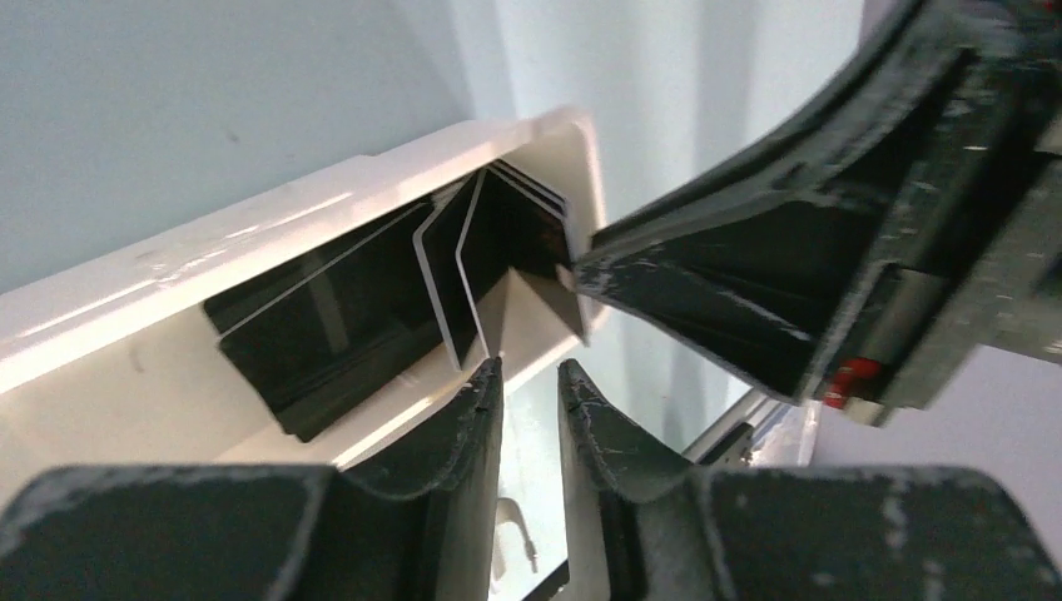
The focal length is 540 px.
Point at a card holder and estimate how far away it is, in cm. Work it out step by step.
Location: (329, 324)
Edge pixels: (233, 365), (569, 238)
Apparent size = √((569 - 233)² + (365 - 238)²) = 359 px
True size ≈ 12.0 cm
Depth = focal length × true size / apparent size = 540 × 12.0 / 359 = 18.1 cm
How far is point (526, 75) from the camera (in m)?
0.251
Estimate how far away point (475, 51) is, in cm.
22.9
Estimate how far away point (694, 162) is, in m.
0.360
